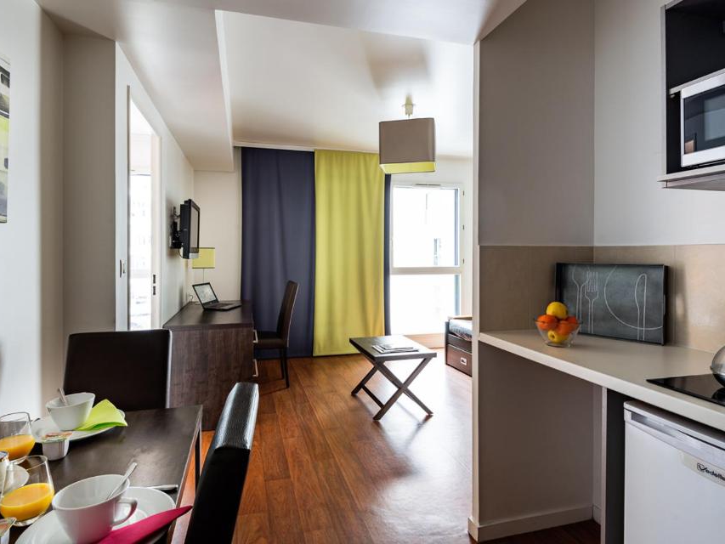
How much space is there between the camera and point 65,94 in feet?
6.77

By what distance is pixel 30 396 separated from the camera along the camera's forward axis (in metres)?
1.76

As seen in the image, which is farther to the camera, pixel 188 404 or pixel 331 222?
pixel 331 222

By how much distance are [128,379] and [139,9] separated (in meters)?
1.57

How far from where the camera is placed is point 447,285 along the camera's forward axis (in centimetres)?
610

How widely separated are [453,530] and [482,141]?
178 centimetres

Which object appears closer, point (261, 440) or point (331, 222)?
point (261, 440)

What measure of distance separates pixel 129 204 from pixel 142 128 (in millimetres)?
929

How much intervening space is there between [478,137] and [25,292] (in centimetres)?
201

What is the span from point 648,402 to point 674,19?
122cm

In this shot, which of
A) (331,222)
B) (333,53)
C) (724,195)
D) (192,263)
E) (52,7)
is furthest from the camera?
(331,222)

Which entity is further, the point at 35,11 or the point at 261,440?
the point at 261,440

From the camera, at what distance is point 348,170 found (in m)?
5.46

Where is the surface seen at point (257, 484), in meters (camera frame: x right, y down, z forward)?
(-0.58, 1.18, 2.36)

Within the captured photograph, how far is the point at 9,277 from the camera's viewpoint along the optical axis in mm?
1561

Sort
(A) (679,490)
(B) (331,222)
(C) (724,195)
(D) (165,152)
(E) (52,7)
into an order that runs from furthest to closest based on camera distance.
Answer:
(B) (331,222), (D) (165,152), (E) (52,7), (C) (724,195), (A) (679,490)

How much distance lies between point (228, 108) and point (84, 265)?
175cm

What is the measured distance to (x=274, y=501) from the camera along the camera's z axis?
220 centimetres

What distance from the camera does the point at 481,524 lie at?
1900 mm

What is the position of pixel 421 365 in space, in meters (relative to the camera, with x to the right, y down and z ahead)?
(0.47, 0.75, 3.47)

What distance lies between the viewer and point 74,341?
1653mm

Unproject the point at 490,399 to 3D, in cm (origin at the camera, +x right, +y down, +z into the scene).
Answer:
(58, 57, 193)

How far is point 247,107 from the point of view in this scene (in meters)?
3.91
